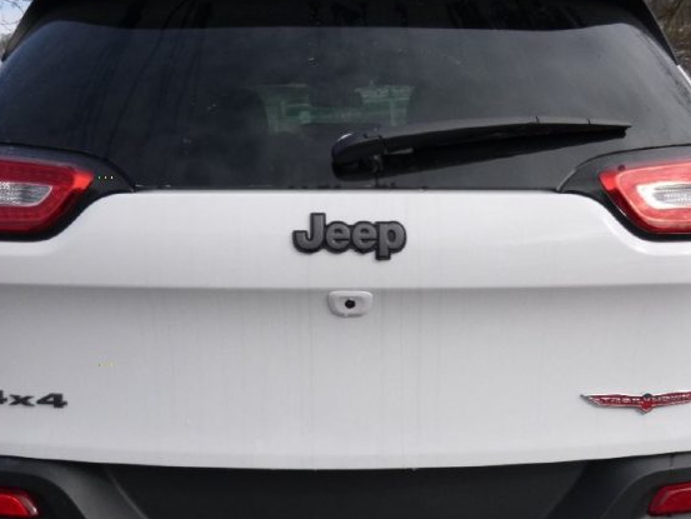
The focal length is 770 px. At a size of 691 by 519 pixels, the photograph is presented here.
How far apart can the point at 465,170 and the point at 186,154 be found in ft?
1.87

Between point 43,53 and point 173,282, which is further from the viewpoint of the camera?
point 43,53

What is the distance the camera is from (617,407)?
62.3 inches

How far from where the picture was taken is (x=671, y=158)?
5.37ft

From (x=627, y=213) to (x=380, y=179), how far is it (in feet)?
1.69

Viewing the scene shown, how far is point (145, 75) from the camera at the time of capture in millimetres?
1680

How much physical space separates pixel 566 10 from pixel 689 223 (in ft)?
1.91

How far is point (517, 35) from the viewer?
1750 mm

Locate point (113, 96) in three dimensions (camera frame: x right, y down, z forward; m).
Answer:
(-0.50, -0.35, 1.66)

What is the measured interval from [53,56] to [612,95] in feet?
4.13

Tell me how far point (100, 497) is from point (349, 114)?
959 mm

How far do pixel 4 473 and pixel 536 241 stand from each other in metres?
1.19

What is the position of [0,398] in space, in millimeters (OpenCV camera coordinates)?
(-723, 291, 1596)

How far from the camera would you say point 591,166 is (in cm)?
159

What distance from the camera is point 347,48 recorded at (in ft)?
5.66

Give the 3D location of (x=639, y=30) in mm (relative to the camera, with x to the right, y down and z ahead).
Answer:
(707, -549, 1875)

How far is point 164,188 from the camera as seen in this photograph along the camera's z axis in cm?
156

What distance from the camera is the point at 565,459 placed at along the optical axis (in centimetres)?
158

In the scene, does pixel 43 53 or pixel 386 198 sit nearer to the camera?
pixel 386 198

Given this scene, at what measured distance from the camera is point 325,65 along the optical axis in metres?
1.71
